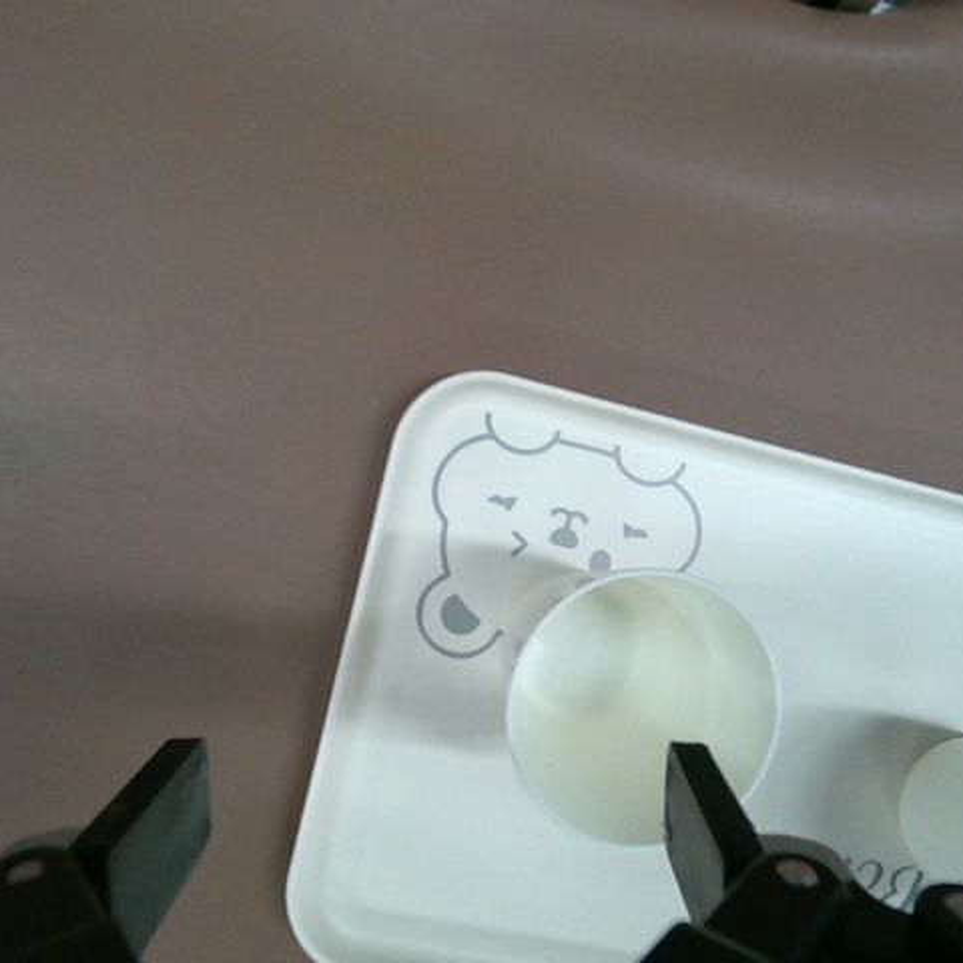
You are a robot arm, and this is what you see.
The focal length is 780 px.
Up/down to aim the gripper at the bear drawing near (566, 518) (camera frame): up
Up/down to aim the gripper at the tray near (881, 552) (camera frame): up
the bear drawing near (566, 518) depth (centimetres): 28.8
